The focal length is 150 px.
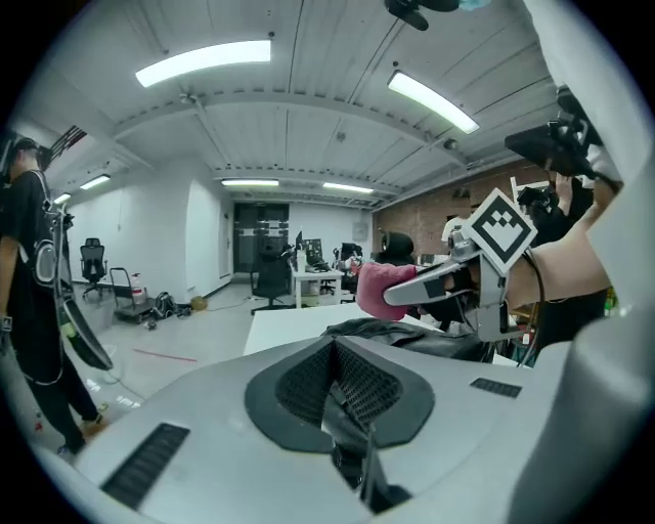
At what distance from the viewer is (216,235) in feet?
11.032

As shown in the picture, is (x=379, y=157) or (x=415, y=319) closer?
(x=415, y=319)

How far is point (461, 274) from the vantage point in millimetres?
136

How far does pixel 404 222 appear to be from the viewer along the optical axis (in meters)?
4.078

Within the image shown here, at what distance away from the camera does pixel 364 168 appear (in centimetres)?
312.9

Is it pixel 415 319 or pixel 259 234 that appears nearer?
pixel 415 319

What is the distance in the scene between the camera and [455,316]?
164 millimetres

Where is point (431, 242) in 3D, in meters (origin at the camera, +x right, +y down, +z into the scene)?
(2.334, -0.477, 3.268)

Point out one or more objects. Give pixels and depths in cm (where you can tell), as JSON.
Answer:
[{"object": "dark strap", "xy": [353, 442]}, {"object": "white table", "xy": [277, 330], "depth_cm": 48.1}, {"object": "pink cloth", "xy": [370, 289], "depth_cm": 20.5}, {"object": "person", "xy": [29, 307]}, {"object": "black backpack", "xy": [409, 338]}]

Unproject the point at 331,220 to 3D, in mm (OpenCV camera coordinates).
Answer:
(-26, -1337, 4853)

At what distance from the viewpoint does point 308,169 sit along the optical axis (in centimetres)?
320.1

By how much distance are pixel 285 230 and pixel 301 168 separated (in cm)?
208.3

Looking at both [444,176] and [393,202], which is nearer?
[444,176]

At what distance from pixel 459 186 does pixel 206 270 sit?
18.623 feet

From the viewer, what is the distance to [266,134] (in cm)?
194.9

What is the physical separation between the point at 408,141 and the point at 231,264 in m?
5.454

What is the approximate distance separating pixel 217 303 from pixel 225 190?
310.5 centimetres

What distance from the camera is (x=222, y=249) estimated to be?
12.426 feet
